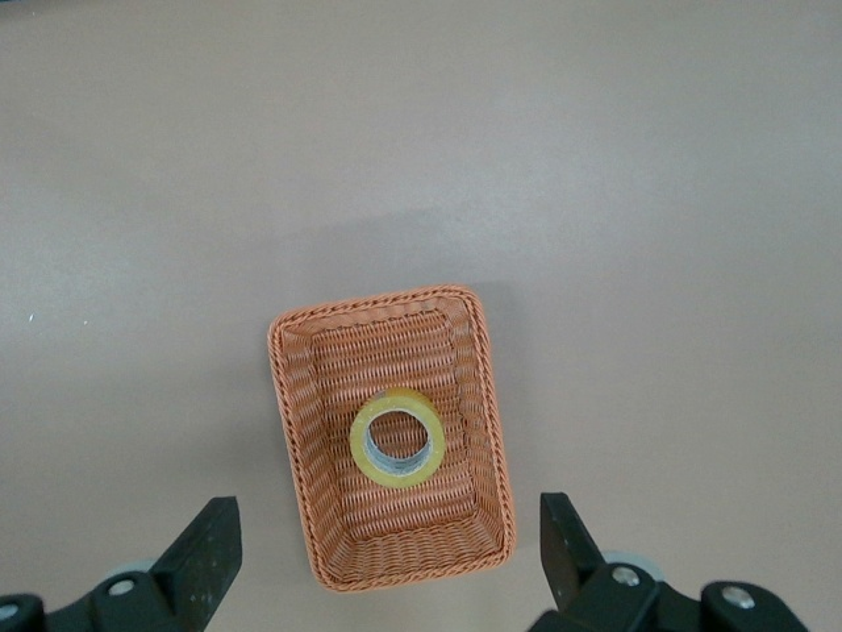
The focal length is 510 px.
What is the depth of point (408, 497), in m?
0.650
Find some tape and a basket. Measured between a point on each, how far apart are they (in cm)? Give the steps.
Tape: pixel (387, 470), depth ≈ 59.8 cm
Basket: pixel (372, 536), depth ≈ 65.4 cm
Gap across the image ≈ 10.5 cm
Depth gap = 65.4 - 59.8 = 5.6 cm
Straight-line distance = sqrt(gap across the image^2 + depth gap^2) = sqrt(10.5^2 + 5.6^2) = 11.9 cm
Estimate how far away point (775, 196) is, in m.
0.618
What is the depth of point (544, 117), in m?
0.608
